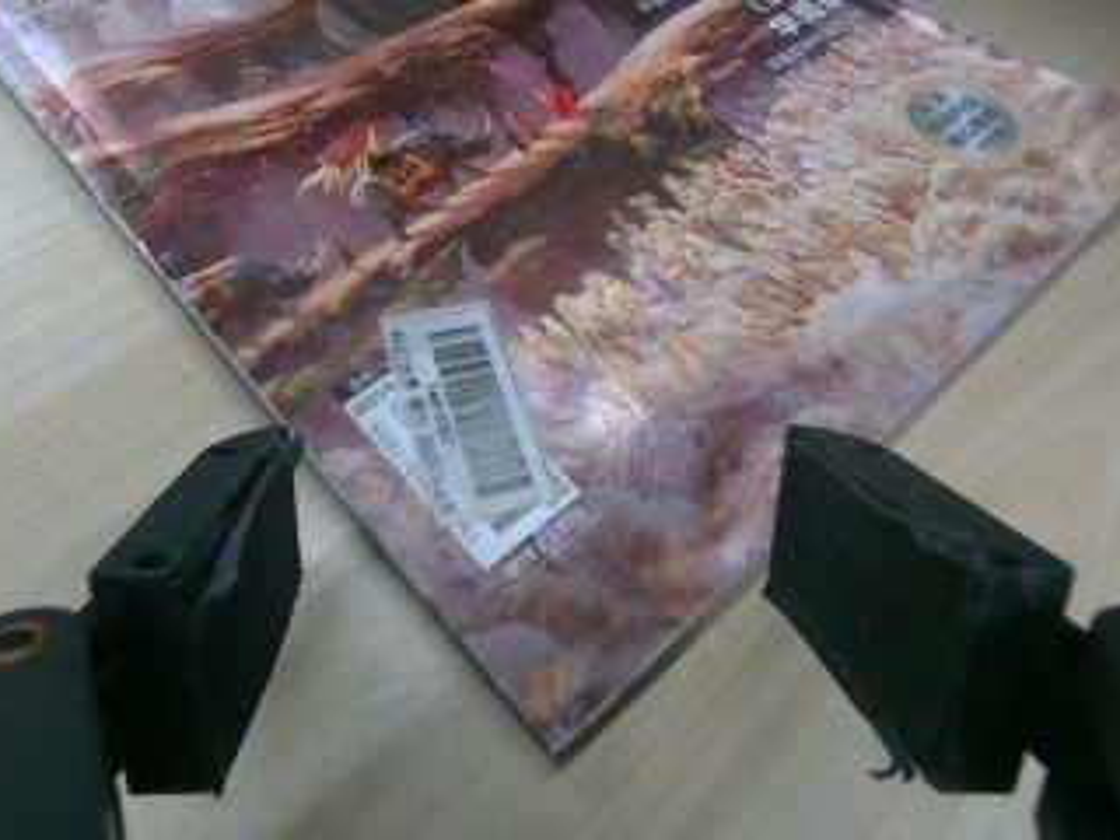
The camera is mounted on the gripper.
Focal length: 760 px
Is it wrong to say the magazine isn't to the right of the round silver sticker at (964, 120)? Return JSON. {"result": "no"}
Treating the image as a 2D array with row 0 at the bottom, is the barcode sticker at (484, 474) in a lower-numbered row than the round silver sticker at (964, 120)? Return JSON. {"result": "yes"}
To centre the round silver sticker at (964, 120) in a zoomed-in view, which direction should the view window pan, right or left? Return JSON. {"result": "right"}
